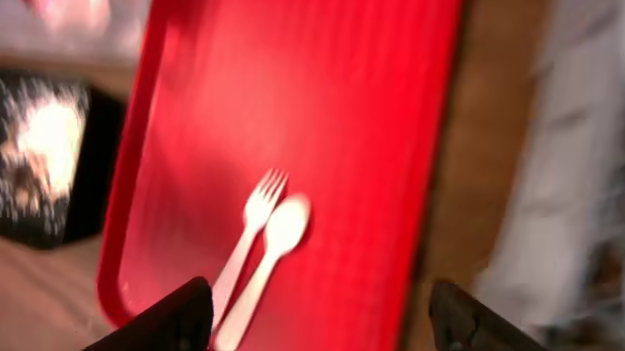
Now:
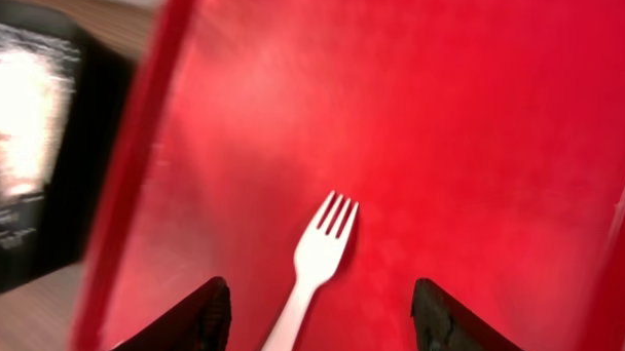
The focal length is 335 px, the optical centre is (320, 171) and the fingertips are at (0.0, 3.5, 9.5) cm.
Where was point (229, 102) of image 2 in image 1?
[187, 117]
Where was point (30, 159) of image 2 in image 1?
[59, 172]
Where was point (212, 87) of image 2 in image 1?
[175, 109]
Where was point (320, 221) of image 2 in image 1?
[261, 188]
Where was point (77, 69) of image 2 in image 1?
[86, 106]
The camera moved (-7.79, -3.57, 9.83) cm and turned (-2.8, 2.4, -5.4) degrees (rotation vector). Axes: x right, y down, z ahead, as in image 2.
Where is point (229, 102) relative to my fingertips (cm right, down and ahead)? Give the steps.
In image 1: (187, 117)
Lens distortion: small
With the camera's turn undone = (187, 117) rotated by (2.8, -2.4, 5.4) degrees = (176, 86)
Disparity in x = 176 - 229 = -53 px
Pixels from centre = 176 - 320 = -144 px
Depth = (focal length * move right - pixels from centre * move ahead) / disparity = (335 * (-7.79) - (-144) * 9.83) / (-53) = (-2609.65 - (-1415.52)) / (-53) = -1194.13 / (-53) = 22.5 cm
Right of the camera = (x - centre x) * depth / focal length = (229 - 320) * 22.5 / 335 = -6.1 cm
Down from the camera = (y - centre y) * depth / focal length = (102 - 171) * 22.5 / 335 = -4.6 cm
Offset = (right, down, depth) - fingertips = (-6.1, -4.6, 22.5) - (0.0, 3.5, 9.5) = (-6.1, -8.1, 13.0) cm
If I closed now, would that point be between the fingertips? no
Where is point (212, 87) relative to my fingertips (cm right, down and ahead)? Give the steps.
In image 1: (175, 109)
Lens distortion: small
With the camera's turn undone = (175, 109) rotated by (2.8, -2.4, 5.4) degrees = (164, 76)
Disparity in x = 164 - 212 = -48 px
Pixels from centre = 164 - 320 = -156 px
Depth = (focal length * move right - pixels from centre * move ahead) / disparity = (335 * (-7.79) - (-156) * 9.83) / (-48) = (-2609.65 - (-1533.48)) / (-48) = -1076.17 / (-48) = 22.4 cm
Right of the camera = (x - centre x) * depth / focal length = (212 - 320) * 22.4 / 335 = -7.2 cm
Down from the camera = (y - centre y) * depth / focal length = (87 - 171) * 22.4 / 335 = -5.6 cm
Offset = (right, down, depth) - fingertips = (-7.2, -5.6, 22.4) - (0.0, 3.5, 9.5) = (-7.2, -9.1, 12.9) cm
If I closed now, would that point be between the fingertips? no
